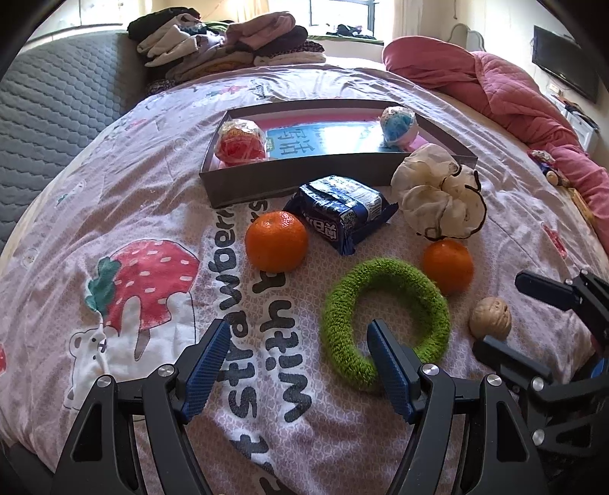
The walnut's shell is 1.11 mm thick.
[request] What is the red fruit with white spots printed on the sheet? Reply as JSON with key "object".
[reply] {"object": "strawberry"}
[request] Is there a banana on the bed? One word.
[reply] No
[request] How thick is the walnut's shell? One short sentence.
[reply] The walnut's shell is 1.11 mm thick.
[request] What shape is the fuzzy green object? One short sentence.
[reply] It is shaped like a ring.
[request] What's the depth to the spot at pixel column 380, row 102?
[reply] Roughly 13.3in from the viewpoint.
